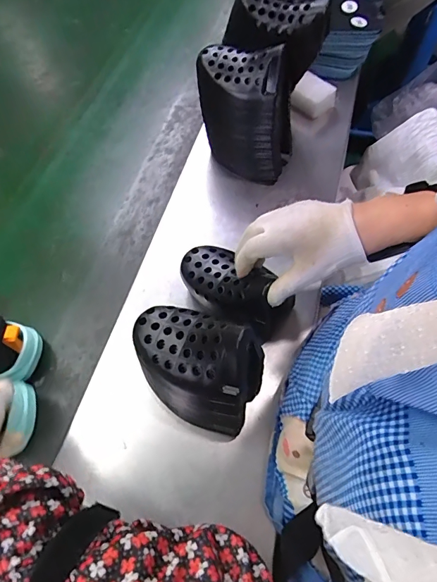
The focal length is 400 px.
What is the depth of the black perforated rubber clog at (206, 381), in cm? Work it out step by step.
Edges: (132, 337), (261, 382)
Physical span: about 14.1 cm
Apparent span = sqrt((261 - 132)^2 + (382 - 337)^2) = 137 px
Depth = focal length * physical span / apparent span = 400 * 14.1 / 137 = 41.2 cm
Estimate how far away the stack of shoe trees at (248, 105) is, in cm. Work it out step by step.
Edges: (265, 49), (265, 185)
Physical span: about 19.2 cm
Apparent span = 185 - 49 = 136 px
Depth = focal length * physical span / apparent span = 400 * 19.2 / 136 = 56.5 cm
